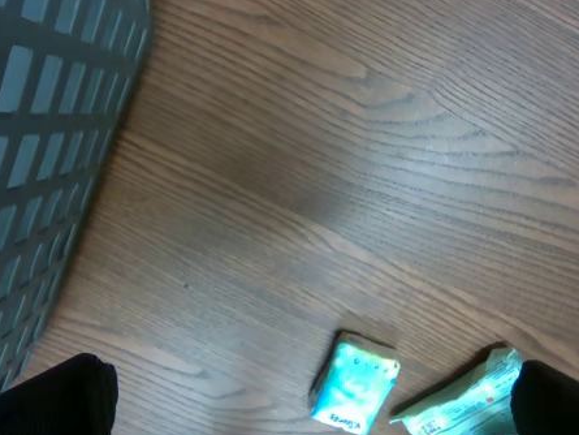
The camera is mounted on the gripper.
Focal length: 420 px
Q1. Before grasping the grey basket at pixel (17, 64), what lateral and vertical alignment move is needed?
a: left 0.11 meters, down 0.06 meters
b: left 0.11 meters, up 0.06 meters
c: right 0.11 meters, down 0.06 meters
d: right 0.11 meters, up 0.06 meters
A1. b

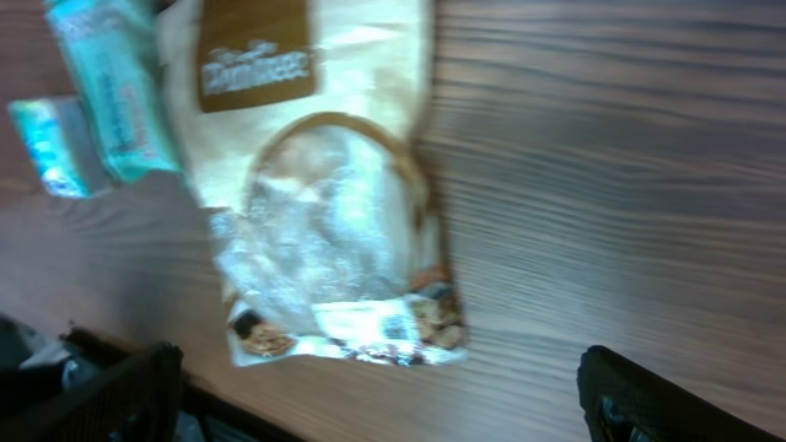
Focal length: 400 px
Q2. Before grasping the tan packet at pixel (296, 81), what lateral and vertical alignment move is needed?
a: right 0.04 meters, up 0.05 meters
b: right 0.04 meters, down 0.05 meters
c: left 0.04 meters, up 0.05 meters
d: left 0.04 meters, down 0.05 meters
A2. c

